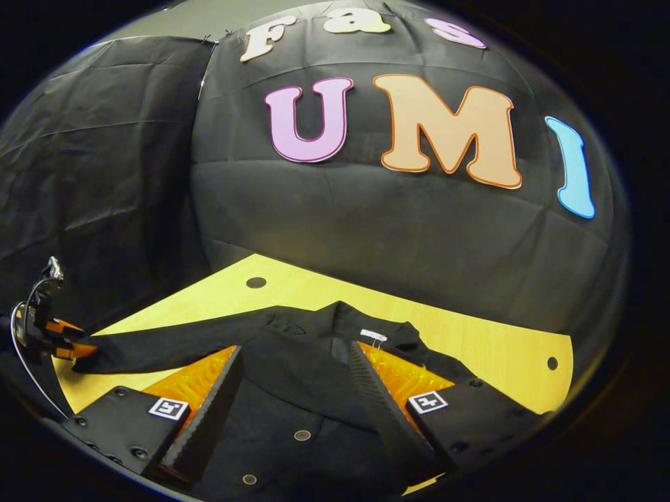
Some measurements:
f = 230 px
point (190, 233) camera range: 922 mm
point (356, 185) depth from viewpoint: 582 mm
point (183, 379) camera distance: 76 mm
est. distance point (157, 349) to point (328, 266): 519 mm
